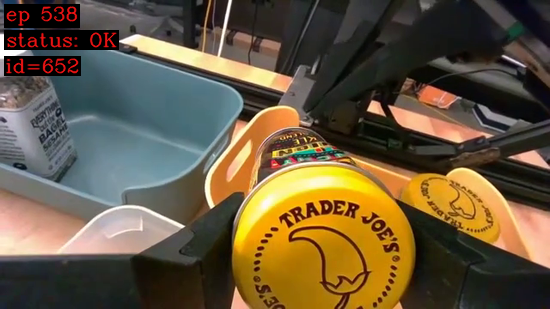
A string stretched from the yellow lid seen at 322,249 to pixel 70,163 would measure 271 millimetres.
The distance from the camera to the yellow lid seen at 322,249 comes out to 69 millimetres.
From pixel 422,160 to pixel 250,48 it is 2714 millimetres.
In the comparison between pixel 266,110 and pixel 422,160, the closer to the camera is pixel 266,110.
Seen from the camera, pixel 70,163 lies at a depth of 250 millimetres.
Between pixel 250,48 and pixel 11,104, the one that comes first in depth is pixel 11,104.
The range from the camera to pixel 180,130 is 299 millimetres.
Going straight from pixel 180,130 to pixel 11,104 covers 136 millimetres.
